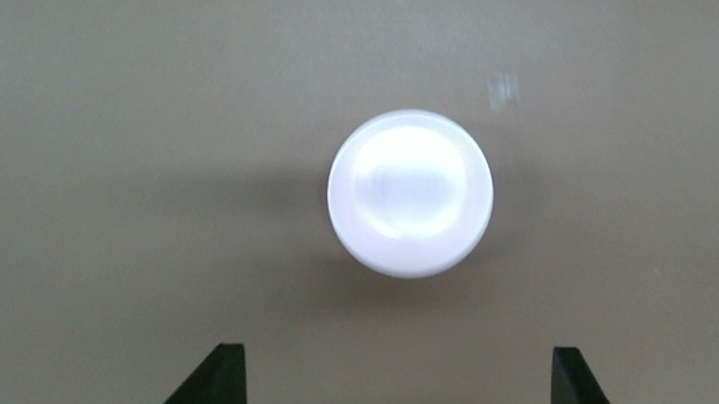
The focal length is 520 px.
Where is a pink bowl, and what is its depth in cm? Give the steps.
Pixel: (409, 192)
Edge pixels: (409, 110), (409, 277)
Apparent size = 277 - 110 = 167 px
Actual size ≈ 13.3 cm
Distance from the camera = focal length × actual size / apparent size = 520 × 13.3 / 167 = 41.4 cm
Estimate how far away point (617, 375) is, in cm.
46.4
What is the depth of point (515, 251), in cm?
44.0
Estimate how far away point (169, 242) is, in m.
0.413
